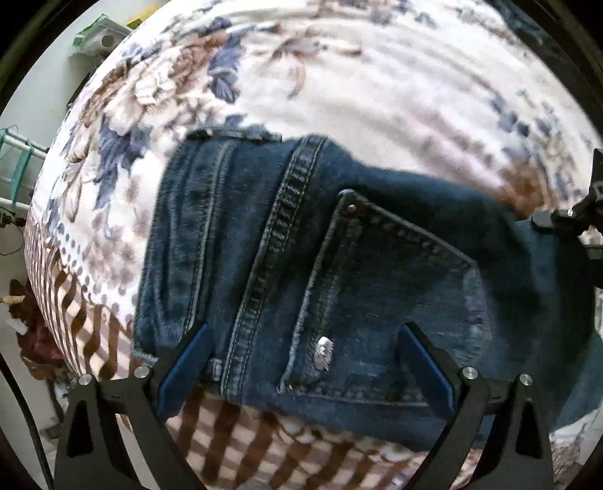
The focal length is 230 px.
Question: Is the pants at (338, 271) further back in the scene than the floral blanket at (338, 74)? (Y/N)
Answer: N.

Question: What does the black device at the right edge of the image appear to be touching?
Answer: The dark blue denim garment

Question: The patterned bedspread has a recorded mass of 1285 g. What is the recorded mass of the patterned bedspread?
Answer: 1285 g

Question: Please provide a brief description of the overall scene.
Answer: A pair of dark blue denim pants lies on a bedspread with a floral print and a brown and white checked section. Black gripper fingers with blue pads extend in from the bottom of the image, and another black device is visible at the right edge. A few items are partly visible against a pale background on the left.

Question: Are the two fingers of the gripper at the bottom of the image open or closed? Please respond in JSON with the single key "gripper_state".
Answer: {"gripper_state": "open"}

